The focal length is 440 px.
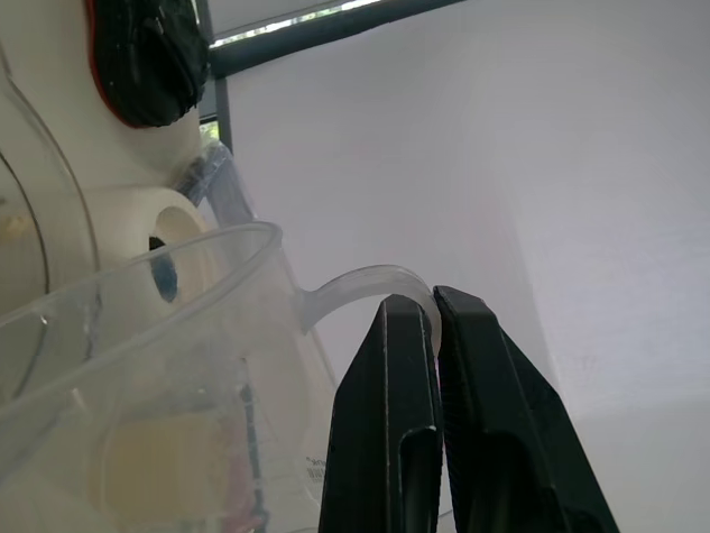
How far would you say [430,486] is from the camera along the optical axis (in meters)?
0.062

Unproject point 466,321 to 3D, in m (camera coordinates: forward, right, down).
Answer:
(0.078, 0.020, 0.010)

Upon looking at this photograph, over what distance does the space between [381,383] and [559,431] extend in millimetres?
26

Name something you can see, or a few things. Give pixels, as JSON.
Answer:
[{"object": "clear cup", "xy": [163, 366]}]

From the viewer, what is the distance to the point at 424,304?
9.1 centimetres

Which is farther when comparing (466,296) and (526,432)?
(466,296)

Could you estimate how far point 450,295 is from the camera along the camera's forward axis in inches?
3.47

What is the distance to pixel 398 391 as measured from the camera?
64 mm

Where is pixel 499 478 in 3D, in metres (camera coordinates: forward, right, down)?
(0.060, 0.020, 0.029)

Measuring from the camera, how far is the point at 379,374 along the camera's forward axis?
0.068 m

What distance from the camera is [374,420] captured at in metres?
0.062

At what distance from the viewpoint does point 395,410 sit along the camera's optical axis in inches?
2.43

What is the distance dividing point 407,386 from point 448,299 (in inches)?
1.03

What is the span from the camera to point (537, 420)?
6.3 cm

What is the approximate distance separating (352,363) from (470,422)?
0.068 ft

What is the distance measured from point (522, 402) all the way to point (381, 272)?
5.6cm
